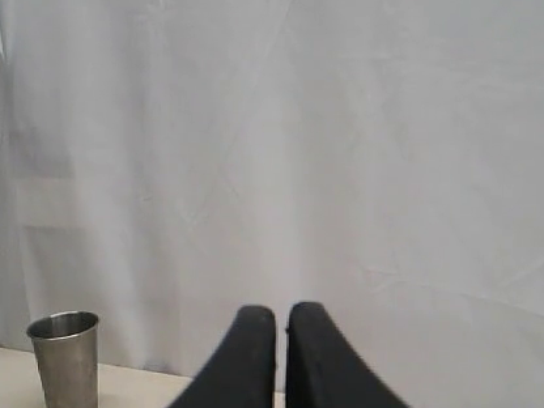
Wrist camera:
Operator: How far is the point at (432, 16) from me, looking through this camera (inches)?
Robot: 28.6 inches
Operator: Is the steel cup at (66, 365) less than 20 inches out from the lens? True or false?
Robot: false
Operator: What's the distance from my viewpoint to the point at (18, 290) (inches)?
Robot: 41.3 inches
Operator: At what distance from the camera does the point at (73, 62) appear (inches)?
Robot: 36.1 inches
Operator: At what distance from the camera does the point at (46, 236) appear (inches)?
Robot: 39.6 inches
Operator: Find the distance between the point at (236, 188) and the camera. [inches]
Robot: 34.1 inches
Operator: The point at (228, 253) is how far from the camera (inches)?
Robot: 35.1 inches
